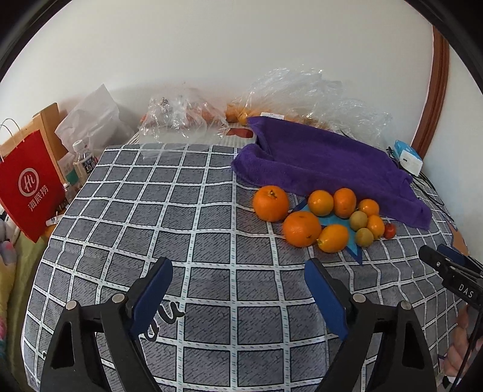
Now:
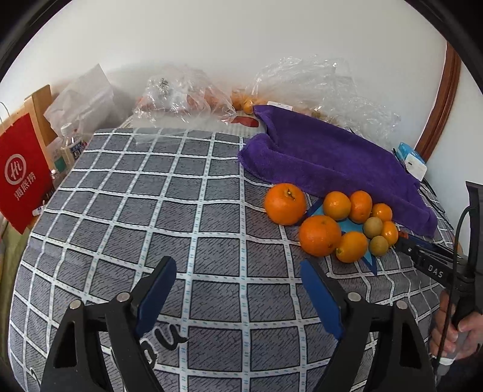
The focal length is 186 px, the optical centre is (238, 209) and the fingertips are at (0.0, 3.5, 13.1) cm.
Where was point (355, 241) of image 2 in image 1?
[336, 233]
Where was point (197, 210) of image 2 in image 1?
[196, 211]
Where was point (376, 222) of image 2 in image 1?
[360, 215]
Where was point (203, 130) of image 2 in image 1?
[202, 143]
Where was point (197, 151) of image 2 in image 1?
[196, 163]
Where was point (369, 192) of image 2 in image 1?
[353, 189]
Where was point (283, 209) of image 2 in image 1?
[267, 207]
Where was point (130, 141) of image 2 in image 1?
[137, 156]
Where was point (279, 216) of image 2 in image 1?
[264, 213]
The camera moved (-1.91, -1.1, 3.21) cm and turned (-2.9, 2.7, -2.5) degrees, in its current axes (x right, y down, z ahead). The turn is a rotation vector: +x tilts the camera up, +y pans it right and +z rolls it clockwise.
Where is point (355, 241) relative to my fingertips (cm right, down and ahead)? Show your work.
Match in image 1: (336, 233)
Lens distortion: too large to triangulate
Depth by eye ≈ 15.1 cm
Right of the camera ≈ 11.2 cm
Down from the camera ≈ 3.1 cm
Offset = (right, down, depth) - fingertips = (11.2, 3.1, 15.1) - (0.0, 3.5, 13.1) = (11.2, -0.4, 2.0) cm
Would the fingertips close on that exact spot? no
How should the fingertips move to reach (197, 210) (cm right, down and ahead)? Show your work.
Match in image 1: (196, 211)
Lens distortion: too large to triangulate
Depth by eye ≈ 17.9 cm
Right of the camera = (x - centre x) · depth / focal length = (197 - 238) · 17.9 / 186 = -3.9 cm
Down from the camera = (y - centre y) · depth / focal length = (210 - 209) · 17.9 / 186 = 0.1 cm
Offset = (right, down, depth) - fingertips = (-3.9, 0.1, 17.9) - (0.0, 3.5, 13.1) = (-3.9, -3.4, 4.8) cm
Would the fingertips close on that exact spot? no
